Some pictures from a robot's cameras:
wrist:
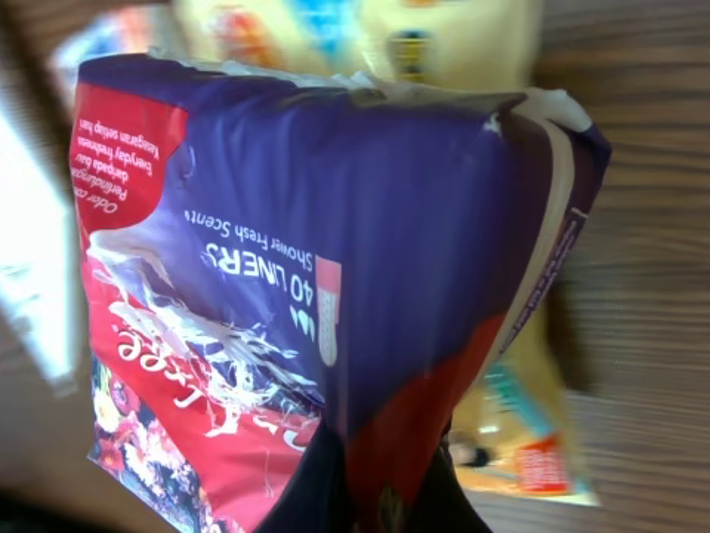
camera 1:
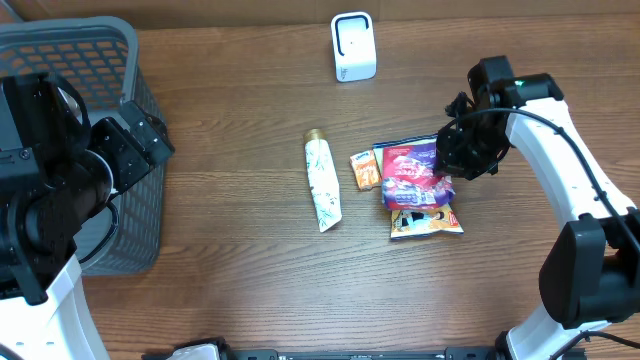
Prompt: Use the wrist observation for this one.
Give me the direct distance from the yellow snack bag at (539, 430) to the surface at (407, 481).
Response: 145 mm

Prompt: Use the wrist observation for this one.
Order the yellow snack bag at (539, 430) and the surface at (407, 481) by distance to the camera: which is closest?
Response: the surface at (407, 481)

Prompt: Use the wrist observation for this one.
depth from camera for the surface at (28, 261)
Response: 229 mm

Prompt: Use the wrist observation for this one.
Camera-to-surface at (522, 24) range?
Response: 150 mm

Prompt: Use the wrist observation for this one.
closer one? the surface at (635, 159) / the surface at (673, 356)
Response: the surface at (635, 159)

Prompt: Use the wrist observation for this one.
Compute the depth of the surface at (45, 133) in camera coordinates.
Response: 216 mm

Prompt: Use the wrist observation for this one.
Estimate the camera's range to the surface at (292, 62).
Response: 179 mm

